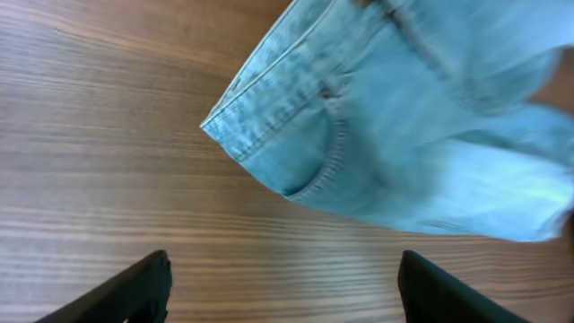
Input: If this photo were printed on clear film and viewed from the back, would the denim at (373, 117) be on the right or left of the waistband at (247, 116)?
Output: left
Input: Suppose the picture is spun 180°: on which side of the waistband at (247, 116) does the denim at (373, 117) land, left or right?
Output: left
